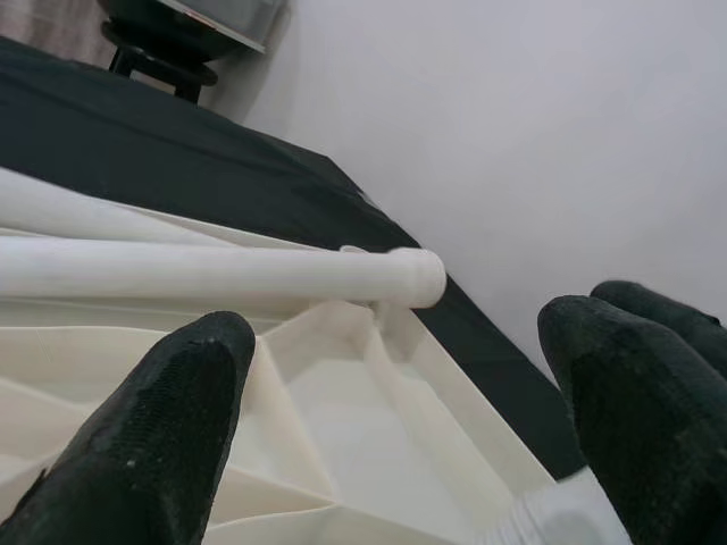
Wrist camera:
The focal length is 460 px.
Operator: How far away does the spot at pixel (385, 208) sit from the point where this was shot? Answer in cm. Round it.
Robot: 84cm from the camera.
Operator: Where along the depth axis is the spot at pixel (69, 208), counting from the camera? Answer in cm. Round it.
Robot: About 29cm.
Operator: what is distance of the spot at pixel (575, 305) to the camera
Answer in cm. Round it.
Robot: 9cm, roughly.
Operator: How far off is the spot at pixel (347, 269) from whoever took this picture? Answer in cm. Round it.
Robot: Maybe 36cm.
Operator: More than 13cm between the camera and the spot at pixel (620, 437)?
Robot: No.
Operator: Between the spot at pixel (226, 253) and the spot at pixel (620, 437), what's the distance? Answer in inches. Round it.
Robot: Straight line: 11in.
